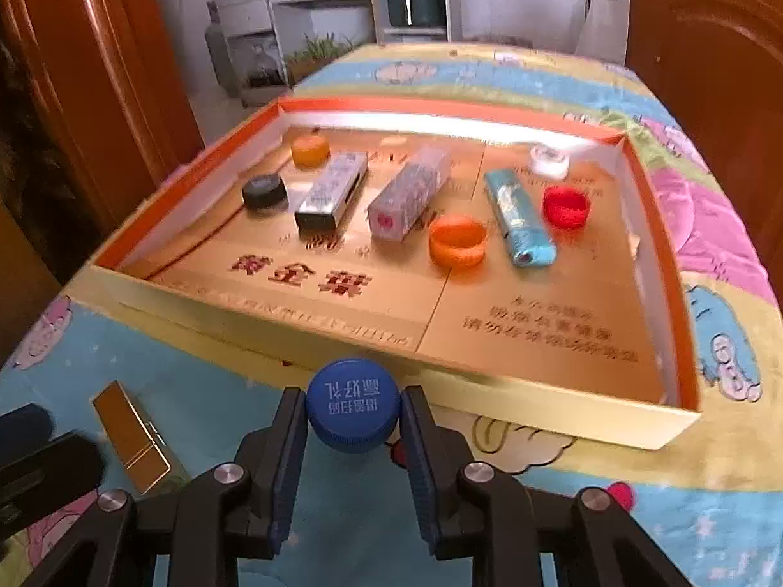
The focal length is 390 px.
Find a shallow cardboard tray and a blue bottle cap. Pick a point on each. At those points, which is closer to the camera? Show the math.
Shallow cardboard tray: pixel (487, 406), depth ≈ 13.5 cm
Blue bottle cap: pixel (353, 413), depth ≈ 11.4 cm
Comparison: 11.4 < 13.5
Answer: blue bottle cap
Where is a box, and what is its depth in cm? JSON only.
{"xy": [129, 435], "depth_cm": 13.7}
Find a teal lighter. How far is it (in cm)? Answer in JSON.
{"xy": [519, 218], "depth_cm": 19.7}
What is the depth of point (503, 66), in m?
0.44
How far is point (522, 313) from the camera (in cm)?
16.1
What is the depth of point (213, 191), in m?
0.28
